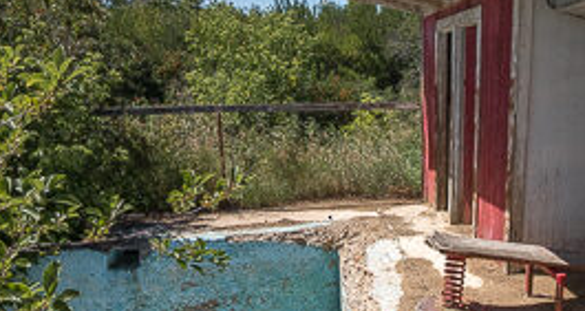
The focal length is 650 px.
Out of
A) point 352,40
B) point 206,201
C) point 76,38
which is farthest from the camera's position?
point 352,40

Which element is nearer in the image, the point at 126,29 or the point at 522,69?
the point at 522,69

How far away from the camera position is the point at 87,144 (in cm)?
848

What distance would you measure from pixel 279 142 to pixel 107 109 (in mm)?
2648

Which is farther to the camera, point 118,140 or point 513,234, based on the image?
point 118,140

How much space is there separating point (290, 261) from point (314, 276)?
319mm

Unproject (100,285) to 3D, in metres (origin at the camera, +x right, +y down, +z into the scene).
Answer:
(-1.96, 1.40, 7.32)

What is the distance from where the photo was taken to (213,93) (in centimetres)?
1822

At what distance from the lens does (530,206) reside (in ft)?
17.5

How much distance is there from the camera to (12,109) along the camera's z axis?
2399 mm

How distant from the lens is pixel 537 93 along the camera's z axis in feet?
17.2

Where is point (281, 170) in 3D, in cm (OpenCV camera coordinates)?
(-11, 25, 1007)

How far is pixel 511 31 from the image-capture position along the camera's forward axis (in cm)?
541

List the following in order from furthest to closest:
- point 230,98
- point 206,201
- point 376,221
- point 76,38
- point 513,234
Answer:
1. point 230,98
2. point 76,38
3. point 376,221
4. point 513,234
5. point 206,201

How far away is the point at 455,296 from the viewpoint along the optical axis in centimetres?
473

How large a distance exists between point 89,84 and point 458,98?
4.42 meters

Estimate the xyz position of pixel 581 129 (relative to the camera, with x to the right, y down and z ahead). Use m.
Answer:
(2.51, -0.25, 5.34)

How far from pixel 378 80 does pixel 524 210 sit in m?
18.2

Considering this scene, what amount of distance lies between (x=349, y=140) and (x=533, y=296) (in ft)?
21.2

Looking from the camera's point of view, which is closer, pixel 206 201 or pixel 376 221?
pixel 206 201

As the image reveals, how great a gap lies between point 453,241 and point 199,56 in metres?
17.4

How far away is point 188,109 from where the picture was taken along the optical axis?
971 centimetres

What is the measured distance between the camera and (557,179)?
5371 millimetres
